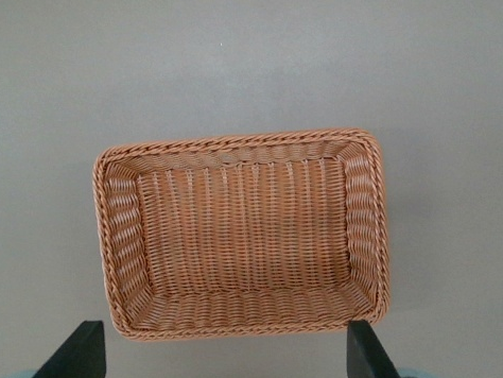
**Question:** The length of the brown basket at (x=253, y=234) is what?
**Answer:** 34 centimeters

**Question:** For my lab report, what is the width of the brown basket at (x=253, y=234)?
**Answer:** 23 centimeters

